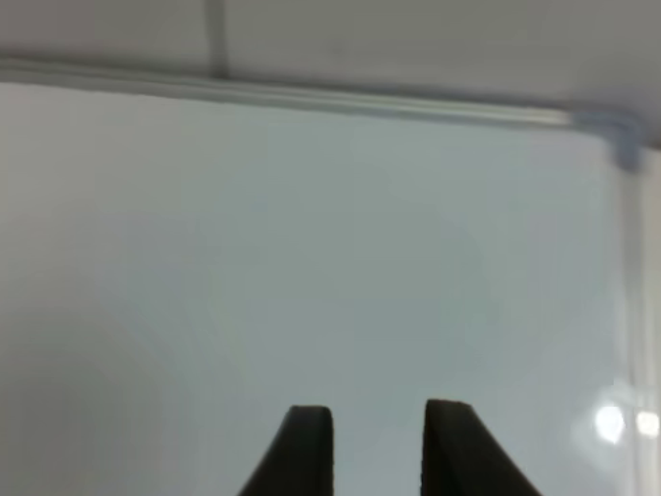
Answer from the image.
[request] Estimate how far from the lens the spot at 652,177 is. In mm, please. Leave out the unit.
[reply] 502
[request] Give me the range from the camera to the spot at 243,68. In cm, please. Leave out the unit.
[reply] 49.3
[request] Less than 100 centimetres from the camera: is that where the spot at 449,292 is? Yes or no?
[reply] Yes
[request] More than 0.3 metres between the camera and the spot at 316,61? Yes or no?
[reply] Yes
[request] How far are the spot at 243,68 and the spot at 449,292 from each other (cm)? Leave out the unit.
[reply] 17.9
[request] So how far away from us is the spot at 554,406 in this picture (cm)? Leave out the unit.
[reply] 42.9
